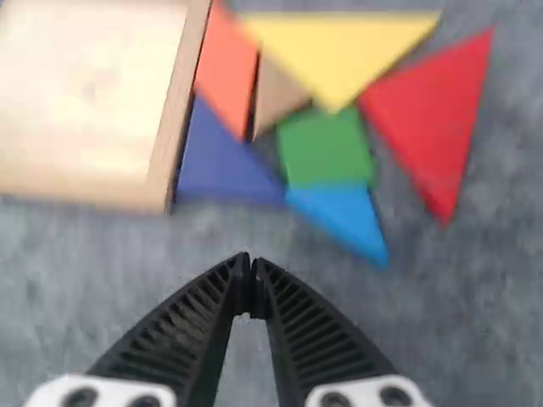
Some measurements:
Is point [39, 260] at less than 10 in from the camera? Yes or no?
yes
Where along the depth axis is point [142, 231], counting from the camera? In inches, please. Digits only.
6
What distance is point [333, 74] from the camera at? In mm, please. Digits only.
161
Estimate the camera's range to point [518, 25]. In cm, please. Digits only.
16
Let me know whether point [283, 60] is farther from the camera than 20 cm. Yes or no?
no
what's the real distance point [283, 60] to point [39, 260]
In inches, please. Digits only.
5
